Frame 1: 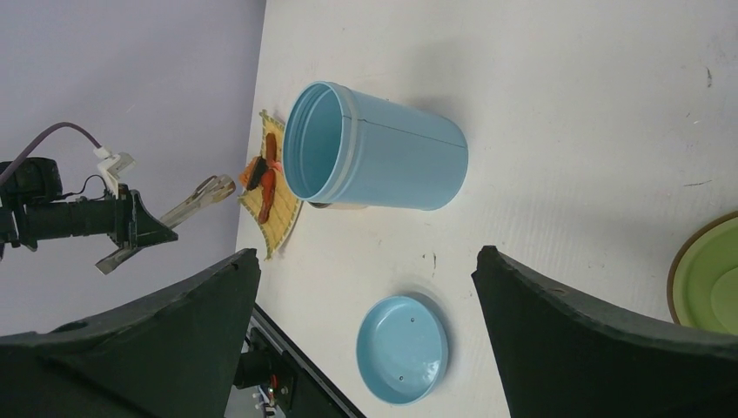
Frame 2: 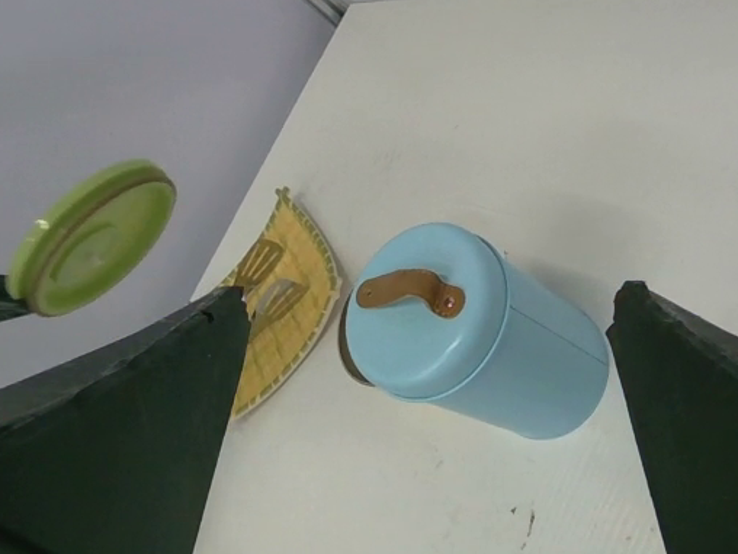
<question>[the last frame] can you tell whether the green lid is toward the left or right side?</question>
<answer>left</answer>
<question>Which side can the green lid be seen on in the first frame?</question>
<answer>right</answer>
